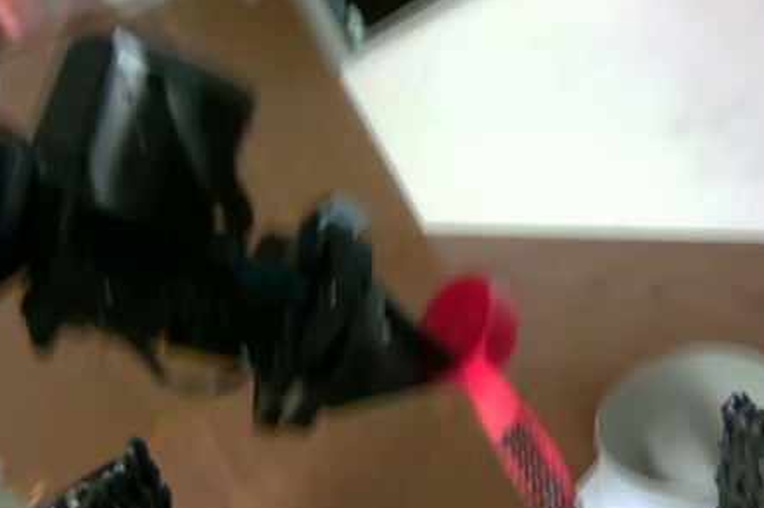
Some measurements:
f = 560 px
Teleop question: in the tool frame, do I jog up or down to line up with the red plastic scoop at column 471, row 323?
down
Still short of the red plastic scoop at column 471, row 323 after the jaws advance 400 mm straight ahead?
no
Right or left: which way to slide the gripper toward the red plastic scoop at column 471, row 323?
right
